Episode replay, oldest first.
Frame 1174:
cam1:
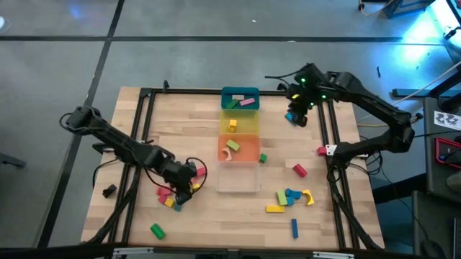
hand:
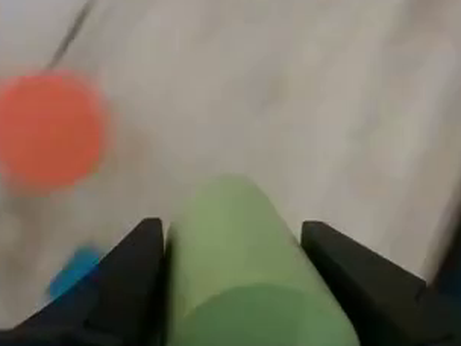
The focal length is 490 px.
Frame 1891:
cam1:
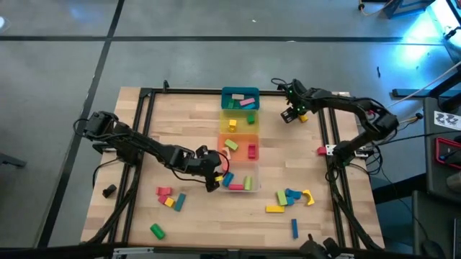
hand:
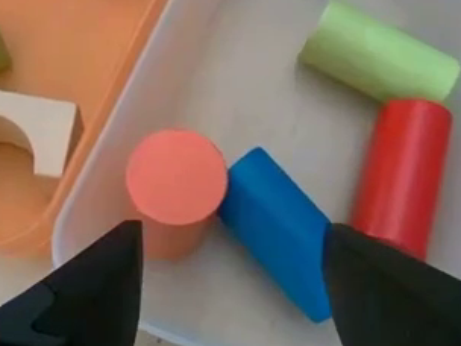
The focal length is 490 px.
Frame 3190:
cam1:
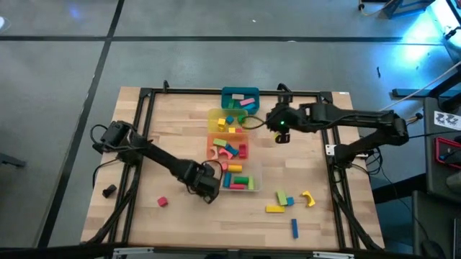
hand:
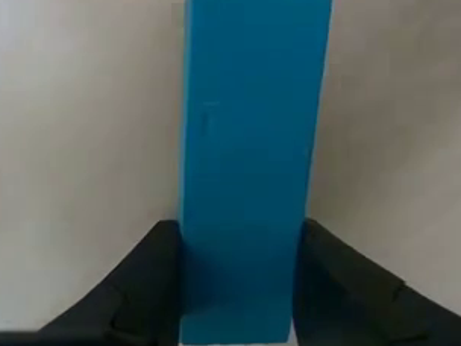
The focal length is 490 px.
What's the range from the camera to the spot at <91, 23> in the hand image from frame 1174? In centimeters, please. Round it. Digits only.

18

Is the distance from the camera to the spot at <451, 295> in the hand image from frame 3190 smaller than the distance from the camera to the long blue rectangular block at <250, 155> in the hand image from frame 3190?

Nope

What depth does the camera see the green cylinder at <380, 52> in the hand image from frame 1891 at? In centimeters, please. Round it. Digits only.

21

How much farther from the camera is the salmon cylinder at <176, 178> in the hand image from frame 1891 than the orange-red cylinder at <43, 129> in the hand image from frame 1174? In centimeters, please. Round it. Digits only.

2

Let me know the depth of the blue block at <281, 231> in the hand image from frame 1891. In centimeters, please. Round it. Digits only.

17

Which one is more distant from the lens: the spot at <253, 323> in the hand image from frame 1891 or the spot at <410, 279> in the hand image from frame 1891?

spot at <253, 323> in the hand image from frame 1891

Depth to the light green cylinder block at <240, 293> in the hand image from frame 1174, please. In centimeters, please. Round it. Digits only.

7

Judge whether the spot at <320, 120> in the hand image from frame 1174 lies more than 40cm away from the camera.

Nope

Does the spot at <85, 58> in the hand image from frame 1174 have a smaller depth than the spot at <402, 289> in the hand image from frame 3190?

Nope

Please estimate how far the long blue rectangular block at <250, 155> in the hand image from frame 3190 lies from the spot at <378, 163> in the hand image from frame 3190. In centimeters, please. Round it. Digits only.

4

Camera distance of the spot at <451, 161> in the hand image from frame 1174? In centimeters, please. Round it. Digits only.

28

